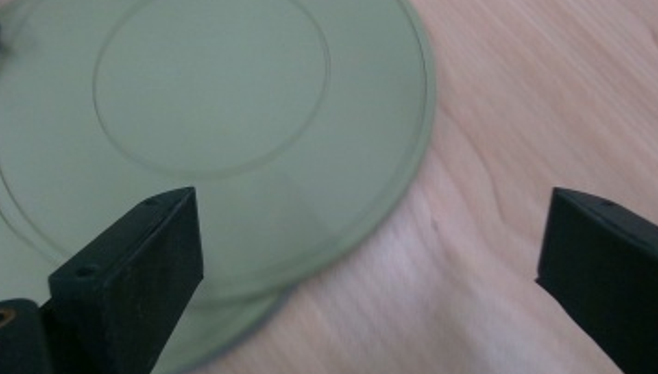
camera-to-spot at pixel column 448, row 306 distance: 0.134 m
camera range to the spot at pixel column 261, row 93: 0.148 m
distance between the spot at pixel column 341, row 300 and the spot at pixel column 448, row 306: 0.036 m
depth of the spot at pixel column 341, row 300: 0.135 m
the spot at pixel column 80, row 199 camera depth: 0.136 m
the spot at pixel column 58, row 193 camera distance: 0.136 m
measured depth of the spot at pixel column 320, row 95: 0.151 m
